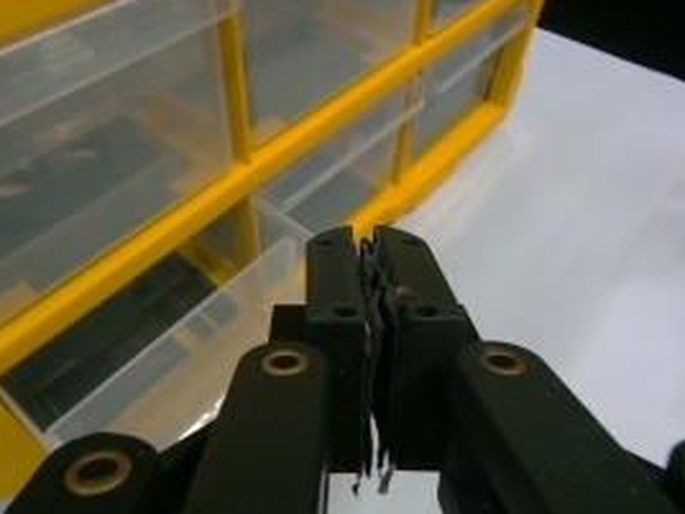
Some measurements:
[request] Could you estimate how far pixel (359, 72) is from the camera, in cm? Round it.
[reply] 25 centimeters
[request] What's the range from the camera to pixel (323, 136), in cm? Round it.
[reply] 25 centimeters
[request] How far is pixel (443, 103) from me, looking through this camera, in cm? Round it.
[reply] 35 centimeters
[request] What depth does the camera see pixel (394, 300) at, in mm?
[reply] 86 millimeters
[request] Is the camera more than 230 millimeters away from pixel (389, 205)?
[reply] Yes
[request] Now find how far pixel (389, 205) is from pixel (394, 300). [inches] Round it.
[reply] 10 inches
